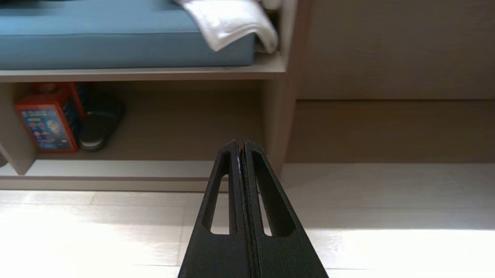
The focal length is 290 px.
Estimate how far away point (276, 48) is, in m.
0.698
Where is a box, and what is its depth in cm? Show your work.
Position in the image: (46, 110)
Opposite edges: (41, 91), (58, 152)
Apparent span = sqrt((58 - 41)^2 + (152 - 91)^2) = 63 px
Actual span: about 20.4 cm
Depth = focal length * actual span / apparent span = 290 * 20.4 / 63 = 93.9 cm
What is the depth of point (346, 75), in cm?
119.7
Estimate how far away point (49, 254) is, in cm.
81.8
